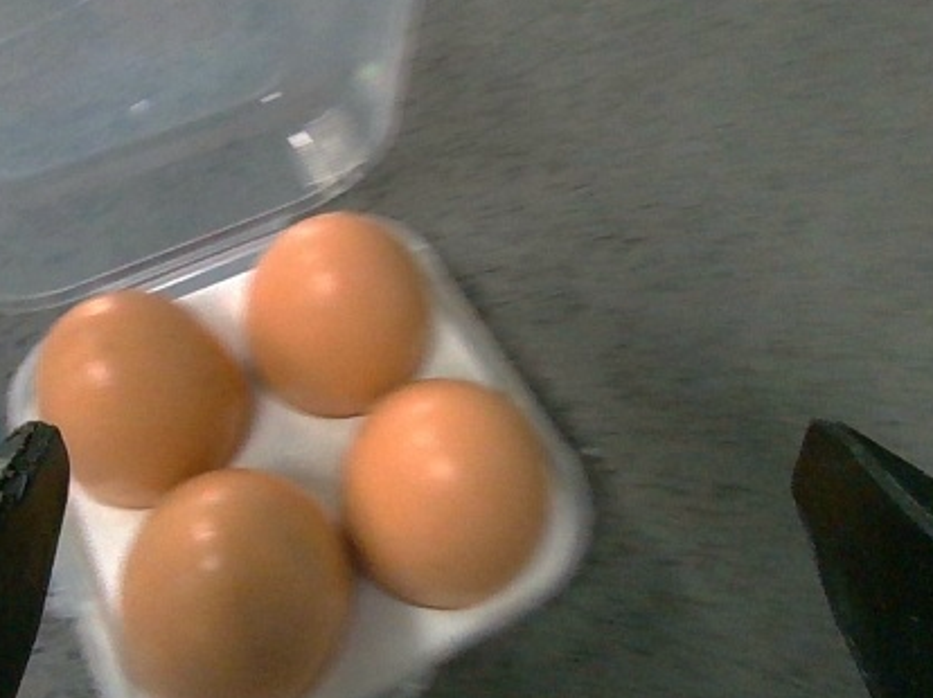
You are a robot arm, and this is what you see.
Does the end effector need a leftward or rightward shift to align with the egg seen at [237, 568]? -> It's left for the egg seen at [237, 568].
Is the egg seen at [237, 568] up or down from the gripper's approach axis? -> It's down.
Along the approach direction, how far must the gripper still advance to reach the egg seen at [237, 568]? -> 2.7 centimeters ahead.
